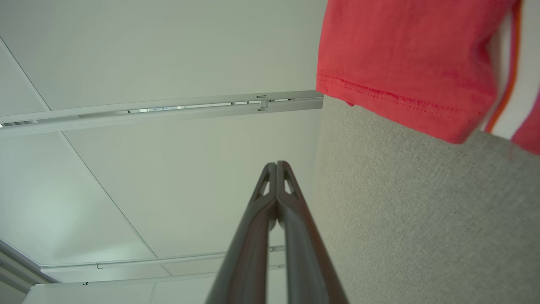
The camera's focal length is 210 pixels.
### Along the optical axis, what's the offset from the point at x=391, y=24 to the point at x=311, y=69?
~55.1 centimetres

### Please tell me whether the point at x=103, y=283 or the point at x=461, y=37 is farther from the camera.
The point at x=103, y=283

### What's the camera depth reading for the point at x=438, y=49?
~10.1 centimetres

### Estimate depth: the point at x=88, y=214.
~85.5 centimetres

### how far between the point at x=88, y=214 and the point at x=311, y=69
~106.5 centimetres

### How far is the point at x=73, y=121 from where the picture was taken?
~65.4 centimetres

